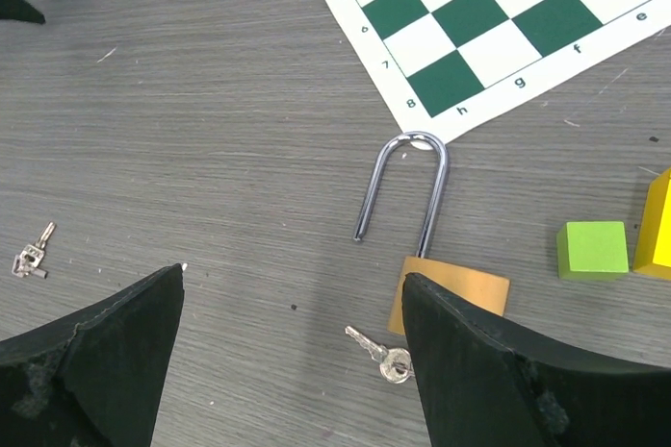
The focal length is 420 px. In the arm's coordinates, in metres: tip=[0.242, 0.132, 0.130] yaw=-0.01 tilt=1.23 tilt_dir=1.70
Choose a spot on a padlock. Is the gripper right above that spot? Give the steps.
Padlock: pixel (481, 287)
Going straight down, the gripper lands at: (361, 316)
Offset right in the image ≈ 0.069 m
Offset up in the image ≈ 0.011 m
Image right, in the arm's axes = (cos(yaw), sin(yaw)) = (cos(-0.01), sin(-0.01)) = (1.000, -0.010)
Image up, in the arm's axes = (-sin(yaw), cos(yaw)) = (0.010, 1.000)
Move = offset right × image right + offset up × image up = 0.069 × (1.000, -0.010) + 0.011 × (0.010, 1.000) = (0.069, 0.010) m
Goal = tip + move = (0.242, 0.132) + (0.069, 0.010) = (0.311, 0.142) m
Length of the move = √(0.069² + 0.010²) = 0.070 m
Lined up (within 0.02 m)? 0.070 ≥ 0.02, so no
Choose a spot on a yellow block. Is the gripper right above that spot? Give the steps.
Yellow block: pixel (669, 245)
Going straight down, the gripper lands at: (361, 316)
Offset right in the image ≈ 0.150 m
Offset up in the image ≈ 0.023 m
Image right, in the arm's axes = (cos(yaw), sin(yaw)) = (cos(-0.01), sin(-0.01)) = (1.000, -0.010)
Image up, in the arm's axes = (-sin(yaw), cos(yaw)) = (0.010, 1.000)
Move = offset right × image right + offset up × image up = 0.150 × (1.000, -0.010) + 0.023 × (0.010, 1.000) = (0.150, 0.021) m
Goal = tip + move = (0.242, 0.132) + (0.150, 0.021) = (0.392, 0.153) m
Length of the move = √(0.150² + 0.021²) = 0.151 m
Lined up (within 0.02 m)? 0.151 ≥ 0.02, so no
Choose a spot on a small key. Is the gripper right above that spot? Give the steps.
Small key: pixel (394, 360)
Going straight down, the gripper lands at: (361, 316)
Offset right in the image ≈ 0.018 m
Offset up in the image ≈ -0.026 m
Image right, in the arm's axes = (cos(yaw), sin(yaw)) = (cos(-0.01), sin(-0.01)) = (1.000, -0.010)
Image up, in the arm's axes = (-sin(yaw), cos(yaw)) = (0.010, 1.000)
Move = offset right × image right + offset up × image up = 0.018 × (1.000, -0.010) + (-0.026) × (0.010, 1.000) = (0.018, -0.026) m
Goal = tip + move = (0.242, 0.132) + (0.018, -0.026) = (0.260, 0.106) m
Length of the move = √(0.018² + (-0.026)²) = 0.032 m
Lined up (within 0.02 m)? 0.032 ≥ 0.02, so no
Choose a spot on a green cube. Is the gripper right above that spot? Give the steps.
Green cube: pixel (592, 249)
Going straight down, the gripper lands at: (361, 316)
Offset right in the image ≈ 0.120 m
Offset up in the image ≈ 0.024 m
Image right, in the arm's axes = (cos(yaw), sin(yaw)) = (cos(-0.01), sin(-0.01)) = (1.000, -0.010)
Image up, in the arm's axes = (-sin(yaw), cos(yaw)) = (0.010, 1.000)
Move = offset right × image right + offset up × image up = 0.120 × (1.000, -0.010) + 0.024 × (0.010, 1.000) = (0.120, 0.023) m
Goal = tip + move = (0.242, 0.132) + (0.120, 0.023) = (0.362, 0.155) m
Length of the move = √(0.120² + 0.023²) = 0.122 m
Lined up (within 0.02 m)? 0.122 ≥ 0.02, so no
